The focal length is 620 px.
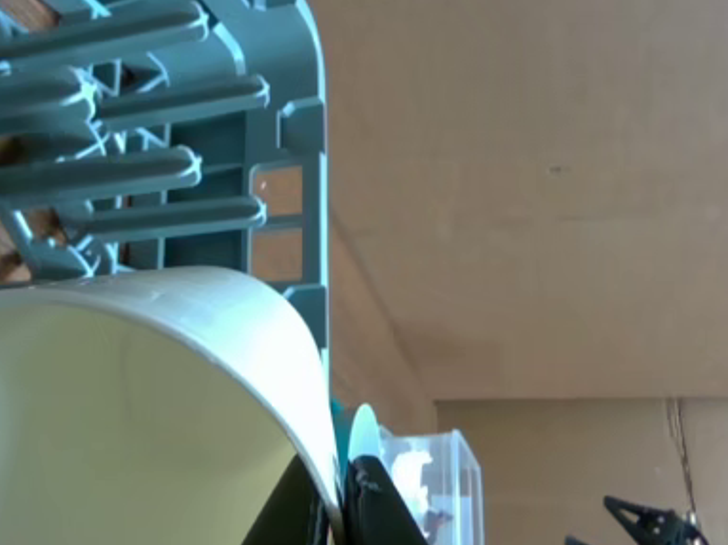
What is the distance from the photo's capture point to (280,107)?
301mm

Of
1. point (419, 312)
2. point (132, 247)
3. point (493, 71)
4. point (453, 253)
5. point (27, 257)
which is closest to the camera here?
point (27, 257)

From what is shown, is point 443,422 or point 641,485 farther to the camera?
point 443,422

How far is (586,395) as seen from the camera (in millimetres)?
1238

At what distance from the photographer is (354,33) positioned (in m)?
0.45

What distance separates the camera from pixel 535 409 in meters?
1.30

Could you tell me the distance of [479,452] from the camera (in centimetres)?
129.8

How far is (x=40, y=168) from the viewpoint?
206 millimetres

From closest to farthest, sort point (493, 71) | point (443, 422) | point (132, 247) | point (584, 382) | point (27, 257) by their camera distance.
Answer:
point (27, 257), point (132, 247), point (493, 71), point (584, 382), point (443, 422)

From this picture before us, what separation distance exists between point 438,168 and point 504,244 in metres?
0.17

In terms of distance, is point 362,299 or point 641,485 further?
point 641,485

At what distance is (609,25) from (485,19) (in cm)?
8.6

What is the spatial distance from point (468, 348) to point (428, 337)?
0.08 meters

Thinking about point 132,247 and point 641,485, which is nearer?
point 132,247

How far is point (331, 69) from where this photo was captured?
1.592ft

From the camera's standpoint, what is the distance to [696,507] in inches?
45.80

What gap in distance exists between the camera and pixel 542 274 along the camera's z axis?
0.78 m

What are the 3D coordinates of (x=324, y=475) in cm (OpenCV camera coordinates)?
(-0.5, 2.6, 7.9)

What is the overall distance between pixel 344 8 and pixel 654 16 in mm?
212

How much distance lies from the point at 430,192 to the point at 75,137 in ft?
1.40

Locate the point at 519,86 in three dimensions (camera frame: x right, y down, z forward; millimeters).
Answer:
(122, -147, 490)

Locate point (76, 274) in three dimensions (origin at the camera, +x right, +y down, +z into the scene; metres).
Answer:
(-0.112, 0.001, 0.235)

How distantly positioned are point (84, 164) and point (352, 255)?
0.55 meters
